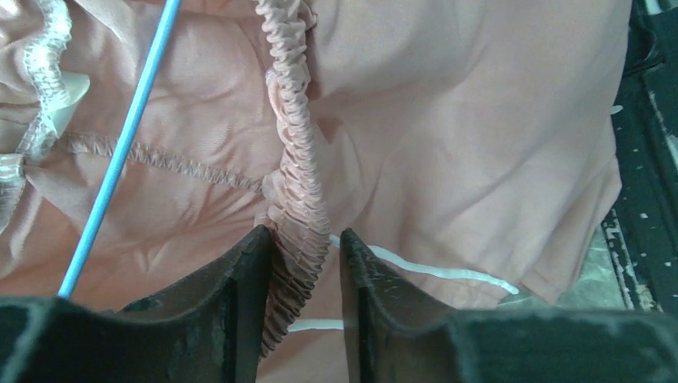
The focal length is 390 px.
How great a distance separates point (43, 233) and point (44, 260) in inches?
0.45

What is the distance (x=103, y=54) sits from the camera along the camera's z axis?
11.7cm

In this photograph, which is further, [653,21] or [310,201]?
[653,21]

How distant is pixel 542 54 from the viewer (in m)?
0.20

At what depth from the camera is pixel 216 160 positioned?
0.14 m

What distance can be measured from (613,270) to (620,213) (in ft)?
0.16

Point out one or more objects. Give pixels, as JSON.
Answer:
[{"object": "white drawstring", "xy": [428, 270]}]

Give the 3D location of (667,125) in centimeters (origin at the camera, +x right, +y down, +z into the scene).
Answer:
(27.8, -5.6, 34.1)

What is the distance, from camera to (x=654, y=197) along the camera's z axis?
0.34 meters

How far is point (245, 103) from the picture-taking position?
0.14m

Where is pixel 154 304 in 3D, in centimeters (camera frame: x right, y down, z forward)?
(-3.6, 2.2, 7.5)

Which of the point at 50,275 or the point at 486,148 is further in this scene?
the point at 486,148

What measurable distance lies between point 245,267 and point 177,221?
0.182 ft

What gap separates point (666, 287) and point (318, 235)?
0.33 meters

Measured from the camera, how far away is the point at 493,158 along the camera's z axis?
22.0 centimetres

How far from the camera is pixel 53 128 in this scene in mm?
113

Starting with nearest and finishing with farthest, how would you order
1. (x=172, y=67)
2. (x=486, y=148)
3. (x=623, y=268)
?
1. (x=172, y=67)
2. (x=486, y=148)
3. (x=623, y=268)

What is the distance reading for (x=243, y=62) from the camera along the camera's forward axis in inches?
5.19
